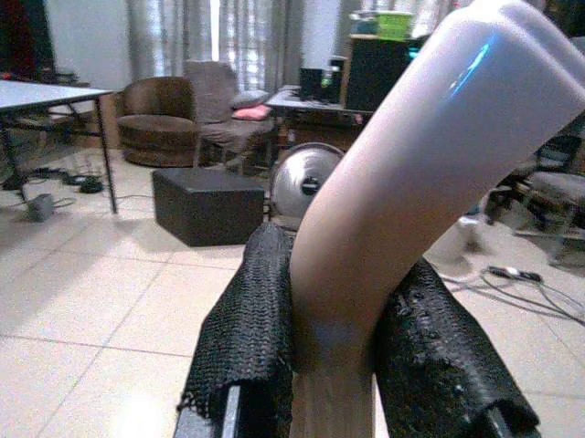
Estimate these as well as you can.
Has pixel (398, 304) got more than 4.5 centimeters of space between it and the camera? yes
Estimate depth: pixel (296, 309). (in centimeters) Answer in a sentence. From the viewpoint of this photo, pixel (296, 309) is 7.2 centimeters away.
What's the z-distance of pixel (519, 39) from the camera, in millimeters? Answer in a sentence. Pixel (519, 39) sits 60 millimeters from the camera.
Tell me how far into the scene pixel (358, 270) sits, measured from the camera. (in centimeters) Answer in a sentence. Relative to the camera, pixel (358, 270) sits at a depth of 6.3 centimeters.
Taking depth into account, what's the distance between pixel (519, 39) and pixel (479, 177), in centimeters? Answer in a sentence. A straight line from pixel (519, 39) to pixel (479, 177) would be 2.3 centimeters long.
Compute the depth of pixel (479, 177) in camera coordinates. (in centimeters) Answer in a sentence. The range from the camera to pixel (479, 177) is 6.0 centimeters.
